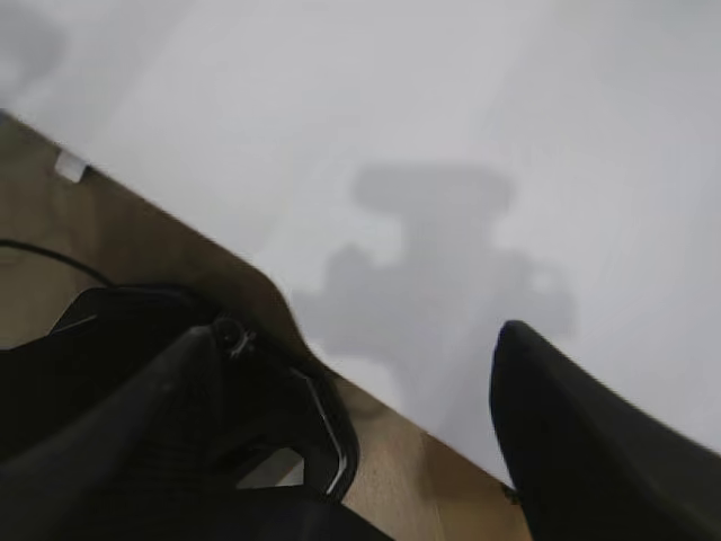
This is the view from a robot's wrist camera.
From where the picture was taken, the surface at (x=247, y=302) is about 100.8 centimetres away.
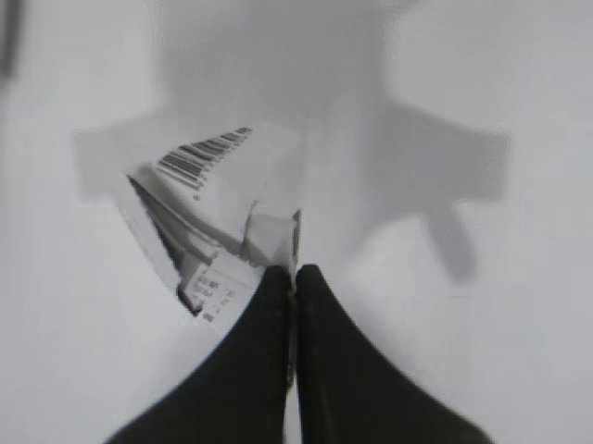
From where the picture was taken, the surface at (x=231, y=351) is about 8.0 centimetres away.
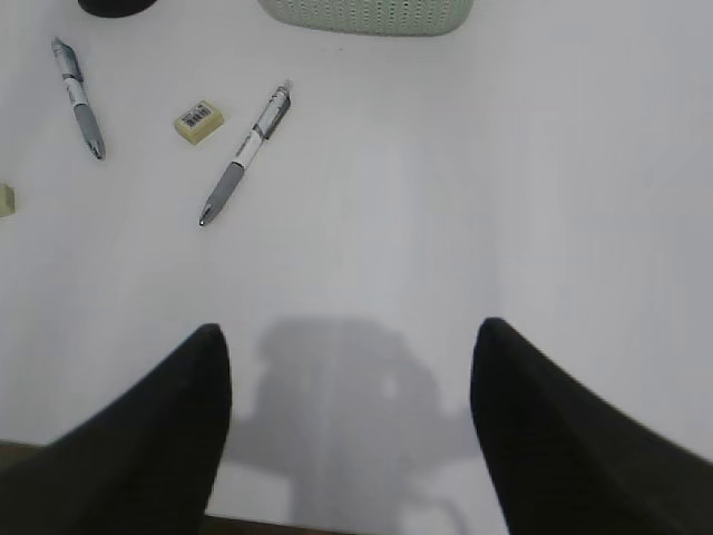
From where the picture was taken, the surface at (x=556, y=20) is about 48.3 centimetres away.
